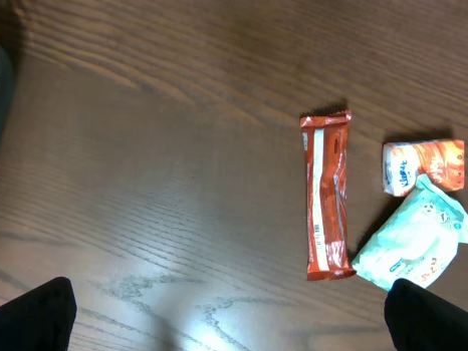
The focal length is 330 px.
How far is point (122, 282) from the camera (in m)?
0.363
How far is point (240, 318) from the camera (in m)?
0.369
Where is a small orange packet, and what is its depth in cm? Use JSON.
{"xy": [433, 158], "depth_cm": 32.6}
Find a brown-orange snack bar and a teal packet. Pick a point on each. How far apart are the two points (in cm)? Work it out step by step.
Brown-orange snack bar: at (325, 129), depth ≈ 33.6 cm
Teal packet: at (409, 252), depth ≈ 32.7 cm
Offset across the image ≈ 14.9 cm
Depth offset = 33.6 - 32.7 = 0.9 cm
Straight-line distance = √(offset across the image² + depth offset²) = √(14.9² + 0.9²) = 14.9 cm
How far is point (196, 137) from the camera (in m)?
0.350
